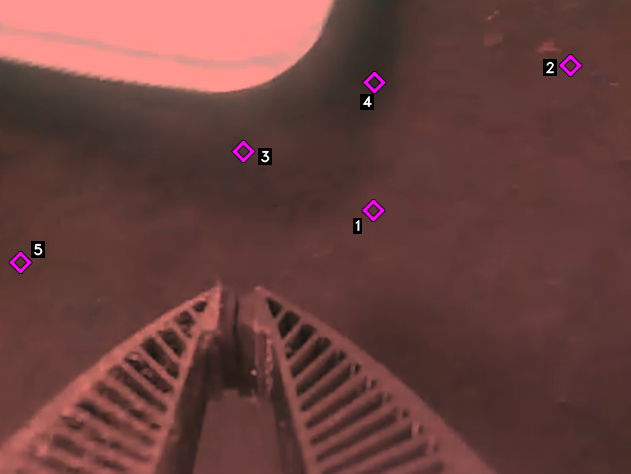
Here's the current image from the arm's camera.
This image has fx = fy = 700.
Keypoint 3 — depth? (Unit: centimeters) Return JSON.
{"estimate_cm": 18.3}

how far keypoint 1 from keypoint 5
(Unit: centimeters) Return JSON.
{"estimate_cm": 8.8}

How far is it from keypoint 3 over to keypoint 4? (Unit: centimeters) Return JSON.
{"estimate_cm": 4.3}

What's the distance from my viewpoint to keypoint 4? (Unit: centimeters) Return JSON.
{"estimate_cm": 19.5}

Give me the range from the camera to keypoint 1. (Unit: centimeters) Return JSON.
{"estimate_cm": 18.1}

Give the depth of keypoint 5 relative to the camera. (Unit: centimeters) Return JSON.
{"estimate_cm": 16.8}

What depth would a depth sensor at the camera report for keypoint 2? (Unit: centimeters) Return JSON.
{"estimate_cm": 20.3}

